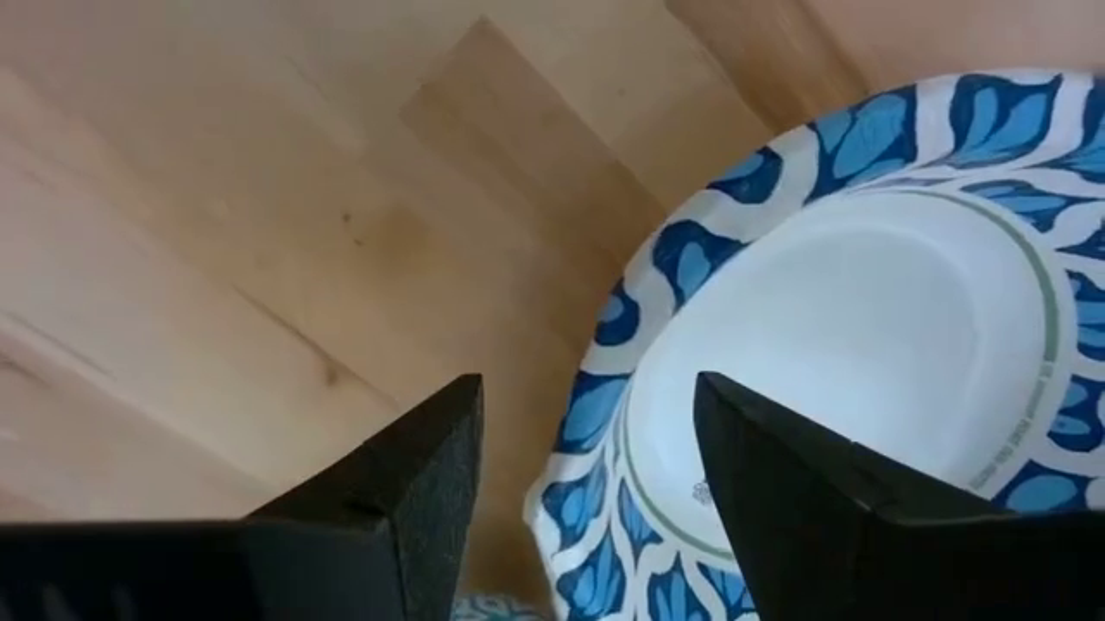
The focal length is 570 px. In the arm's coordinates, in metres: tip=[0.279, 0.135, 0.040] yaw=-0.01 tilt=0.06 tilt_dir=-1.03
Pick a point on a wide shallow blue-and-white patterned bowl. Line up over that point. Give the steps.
Wide shallow blue-and-white patterned bowl: at (829, 328)
Going straight down, the gripper lands at: (607, 391)
Error right in the picture ≈ 0.073 m
Error up in the picture ≈ -0.011 m (measured parallel to the ground, though from here the point appears above the landing spot)
Picture right, in the arm's axes = (cos(yaw), sin(yaw)) = (cos(-0.01), sin(-0.01)) = (1.000, -0.010)
Picture up, in the arm's axes = (-sin(yaw), cos(yaw)) = (0.010, 1.000)
Move = error right * picture right + error up * picture up = 0.073 * (1.000, -0.010) + (-0.011) * (0.010, 1.000) = (0.073, -0.012) m
New position = tip + move = (0.279, 0.135) + (0.073, -0.012) = (0.352, 0.123) m
Distance to move = sqrt(0.073^2 + (-0.012)^2) = 0.074 m
Lined up before the move (within 0.02 m)? 0.074 >= 0.02, so no
